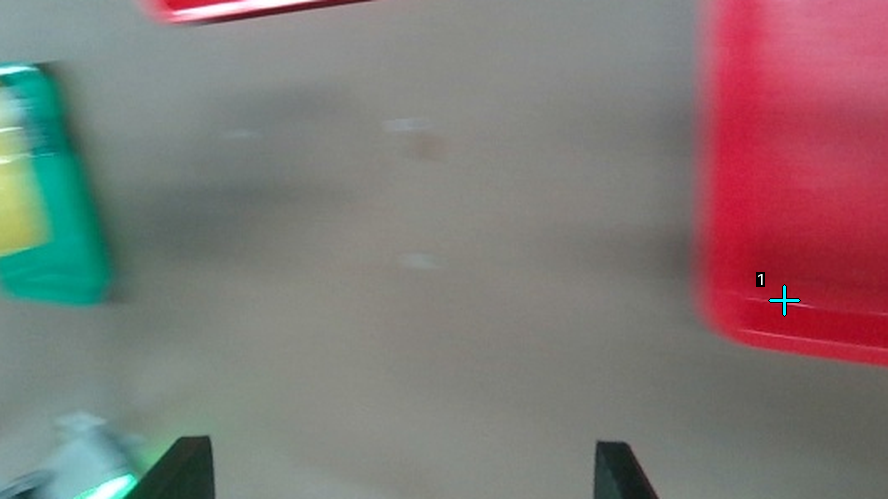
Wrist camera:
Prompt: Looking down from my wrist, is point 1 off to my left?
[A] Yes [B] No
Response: B

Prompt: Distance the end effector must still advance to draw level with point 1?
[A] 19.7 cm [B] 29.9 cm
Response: B

